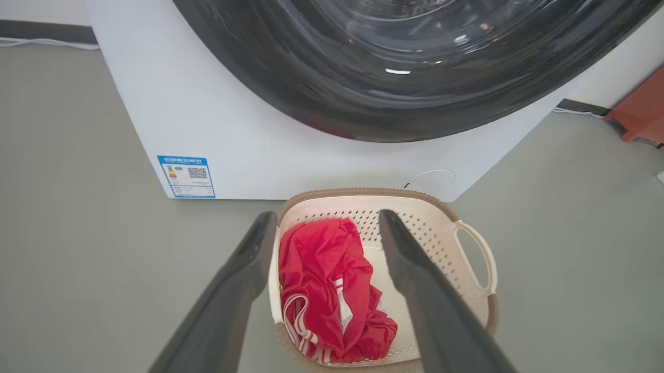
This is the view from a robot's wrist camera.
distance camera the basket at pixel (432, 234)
about 447 mm
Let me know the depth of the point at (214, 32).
about 218 mm
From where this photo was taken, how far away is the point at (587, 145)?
about 968 mm
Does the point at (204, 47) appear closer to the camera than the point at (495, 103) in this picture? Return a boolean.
true
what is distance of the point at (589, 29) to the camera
about 245 mm
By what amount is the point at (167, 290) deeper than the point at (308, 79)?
about 124 mm
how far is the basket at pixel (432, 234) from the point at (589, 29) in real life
about 334 mm
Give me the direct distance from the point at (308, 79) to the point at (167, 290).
about 386 mm
